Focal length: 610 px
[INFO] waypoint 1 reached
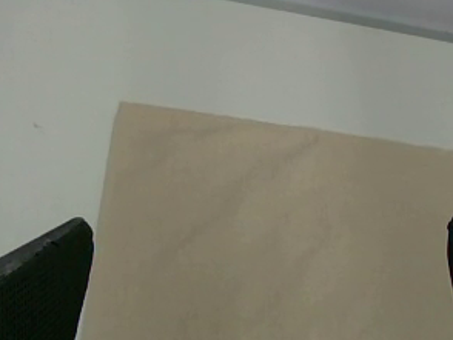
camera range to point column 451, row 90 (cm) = 82
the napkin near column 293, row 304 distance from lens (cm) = 61
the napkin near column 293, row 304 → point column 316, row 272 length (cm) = 4
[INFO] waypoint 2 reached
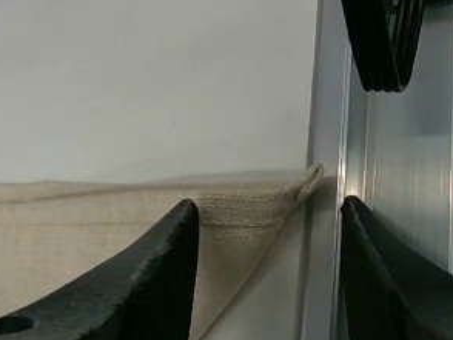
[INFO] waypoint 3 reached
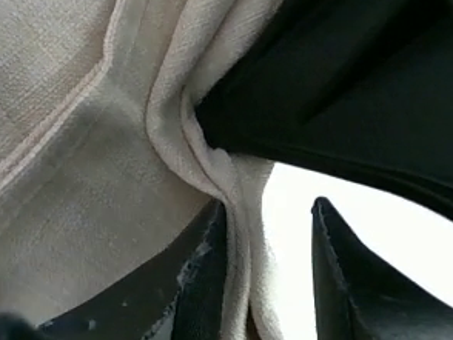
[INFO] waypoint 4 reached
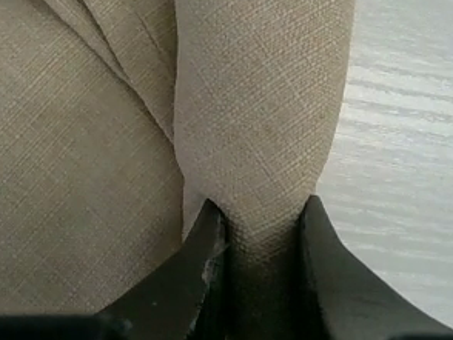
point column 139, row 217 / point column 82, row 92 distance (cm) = 4
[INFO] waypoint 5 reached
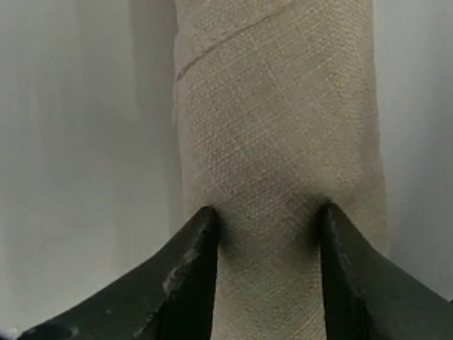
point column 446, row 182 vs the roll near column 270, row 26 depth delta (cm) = 7
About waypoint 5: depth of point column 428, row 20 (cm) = 19
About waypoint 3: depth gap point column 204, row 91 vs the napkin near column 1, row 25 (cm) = 2
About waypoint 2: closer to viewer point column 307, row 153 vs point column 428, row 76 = point column 428, row 76
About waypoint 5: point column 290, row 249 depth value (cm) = 15
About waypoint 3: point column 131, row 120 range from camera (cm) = 15
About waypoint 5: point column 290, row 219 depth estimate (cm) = 14
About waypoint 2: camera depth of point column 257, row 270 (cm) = 17
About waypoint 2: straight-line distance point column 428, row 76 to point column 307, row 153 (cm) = 4
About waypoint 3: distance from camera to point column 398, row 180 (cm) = 12
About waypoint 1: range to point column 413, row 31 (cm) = 87
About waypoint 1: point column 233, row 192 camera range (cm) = 65
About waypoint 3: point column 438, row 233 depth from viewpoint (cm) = 28
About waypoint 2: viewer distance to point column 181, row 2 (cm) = 21
